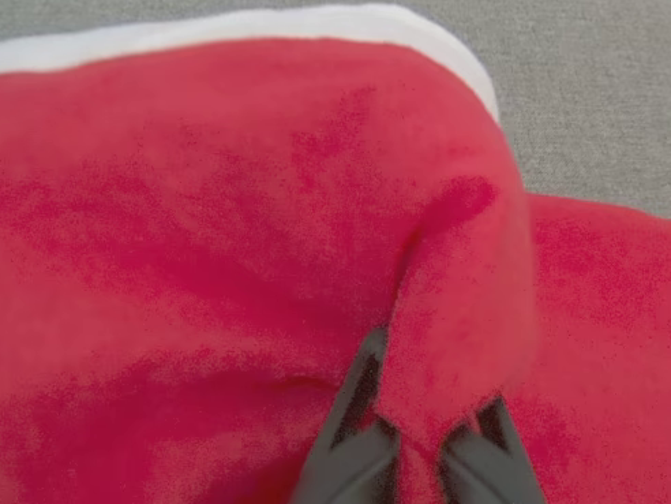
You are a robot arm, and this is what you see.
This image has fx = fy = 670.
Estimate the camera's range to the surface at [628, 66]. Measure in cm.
approx. 29.0cm
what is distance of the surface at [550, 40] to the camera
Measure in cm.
approx. 29.2cm
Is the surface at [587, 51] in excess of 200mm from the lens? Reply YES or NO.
YES
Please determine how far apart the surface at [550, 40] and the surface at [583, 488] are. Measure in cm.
approx. 20.5cm
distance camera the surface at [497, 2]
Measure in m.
approx. 0.300m
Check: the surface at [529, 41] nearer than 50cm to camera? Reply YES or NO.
YES
